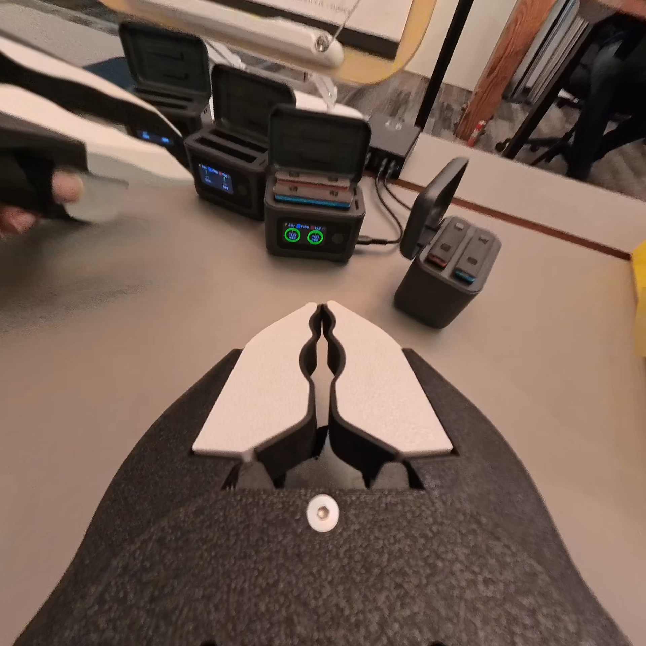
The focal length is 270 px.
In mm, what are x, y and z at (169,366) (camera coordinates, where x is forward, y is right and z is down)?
(170, -96, 27)

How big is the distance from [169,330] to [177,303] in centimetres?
2.2

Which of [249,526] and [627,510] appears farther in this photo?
[627,510]

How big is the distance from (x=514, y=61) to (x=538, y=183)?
2.213 m

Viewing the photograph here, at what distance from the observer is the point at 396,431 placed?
0.068m

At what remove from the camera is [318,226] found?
20.6 cm

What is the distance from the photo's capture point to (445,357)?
20.2cm

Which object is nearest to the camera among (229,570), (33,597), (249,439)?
(229,570)

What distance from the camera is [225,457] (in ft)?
0.206

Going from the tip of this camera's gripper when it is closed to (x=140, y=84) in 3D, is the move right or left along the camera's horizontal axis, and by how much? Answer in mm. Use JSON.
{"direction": "left", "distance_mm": 181}

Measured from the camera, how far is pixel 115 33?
7.660ft

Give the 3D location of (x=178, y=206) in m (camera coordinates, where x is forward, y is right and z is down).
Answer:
(0.252, -0.134, -0.109)

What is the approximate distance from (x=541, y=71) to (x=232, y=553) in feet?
15.341

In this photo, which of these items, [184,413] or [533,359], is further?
[533,359]

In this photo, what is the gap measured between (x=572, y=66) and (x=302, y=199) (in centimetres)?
184.2

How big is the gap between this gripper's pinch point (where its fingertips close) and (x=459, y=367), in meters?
0.122

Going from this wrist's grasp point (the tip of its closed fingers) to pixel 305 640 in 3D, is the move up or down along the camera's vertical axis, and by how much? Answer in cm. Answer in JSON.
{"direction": "down", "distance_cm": 5.2}

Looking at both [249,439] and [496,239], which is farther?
[496,239]

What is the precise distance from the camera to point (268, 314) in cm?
20.1

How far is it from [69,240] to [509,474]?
0.300m

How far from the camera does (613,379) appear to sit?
0.701 ft

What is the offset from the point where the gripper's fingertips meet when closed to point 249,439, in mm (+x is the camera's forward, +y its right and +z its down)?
(-78, -18, 37)

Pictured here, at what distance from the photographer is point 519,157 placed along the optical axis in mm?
2090

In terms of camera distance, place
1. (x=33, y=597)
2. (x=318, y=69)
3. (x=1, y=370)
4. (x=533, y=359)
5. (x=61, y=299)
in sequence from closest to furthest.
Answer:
(x=33, y=597), (x=1, y=370), (x=61, y=299), (x=533, y=359), (x=318, y=69)

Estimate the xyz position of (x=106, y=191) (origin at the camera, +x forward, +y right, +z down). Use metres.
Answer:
(0.161, -0.128, -0.078)

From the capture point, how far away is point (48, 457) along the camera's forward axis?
0.136 meters

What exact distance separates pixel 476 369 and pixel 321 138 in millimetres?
209
